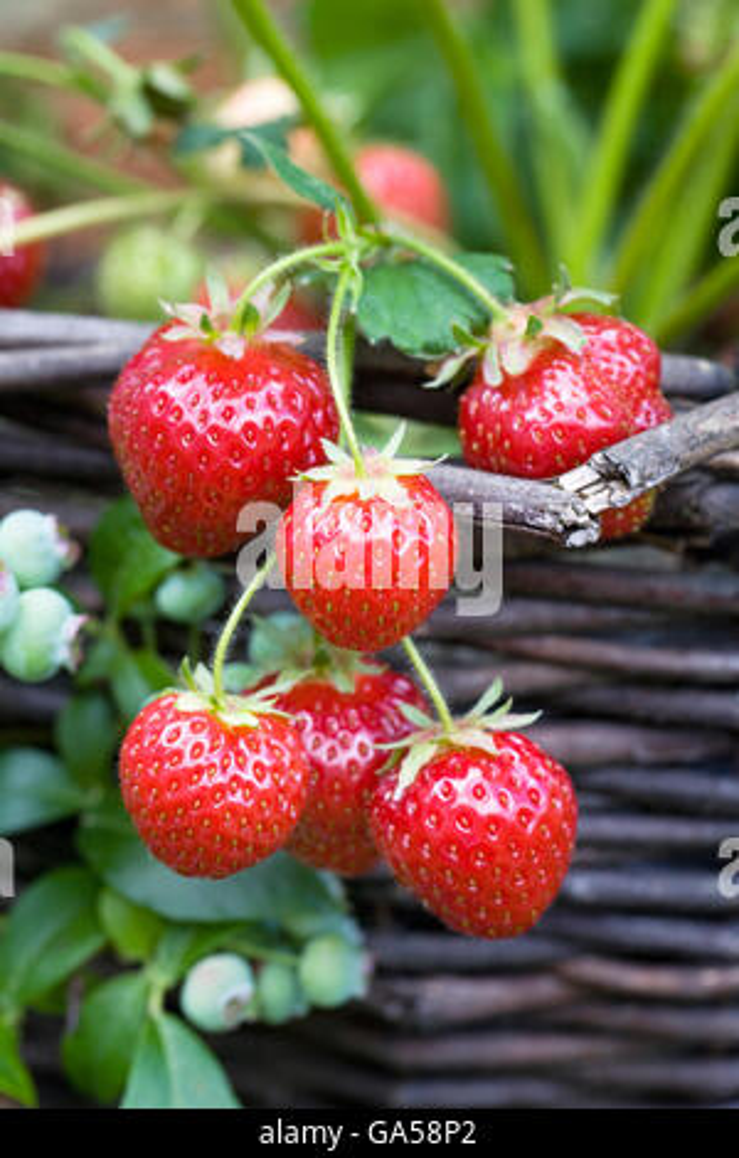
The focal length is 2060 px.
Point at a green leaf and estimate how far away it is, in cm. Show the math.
Position in the image: (203, 895)
Edge pixels: (82, 851), (341, 912)
Apparent size = √((341 − 82)² + (912 − 851)²) = 266 px
Actual size ≈ 4.7 cm
Depth = focal length × actual size / apparent size = 2060 × 4.7 / 266 = 36.4 cm
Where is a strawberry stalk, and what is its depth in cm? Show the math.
Position in the image: (341, 365)
Edge pixels: (343, 267), (358, 476)
Apparent size = √((358 − 343)² + (476 − 267)²) = 210 px
Actual size ≈ 3.2 cm
Depth = focal length × actual size / apparent size = 2060 × 3.2 / 210 = 31.4 cm
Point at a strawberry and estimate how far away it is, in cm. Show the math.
Position in the image: (215, 429)
Edge pixels: (153, 535), (269, 341)
Apparent size = √((269 − 153)² + (535 − 341)²) = 226 px
Actual size ≈ 3.4 cm
Depth = focal length × actual size / apparent size = 2060 × 3.4 / 226 = 31.0 cm
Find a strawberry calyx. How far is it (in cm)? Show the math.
Position in the image: (523, 336)
Edge pixels: (427, 383), (609, 294)
Apparent size = √((609 − 427)² + (383 − 294)²) = 203 px
Actual size ≈ 3.1 cm
Depth = focal length × actual size / apparent size = 2060 × 3.1 / 203 = 31.5 cm
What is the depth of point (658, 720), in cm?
36.2
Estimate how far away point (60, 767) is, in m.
0.381
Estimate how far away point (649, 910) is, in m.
0.375
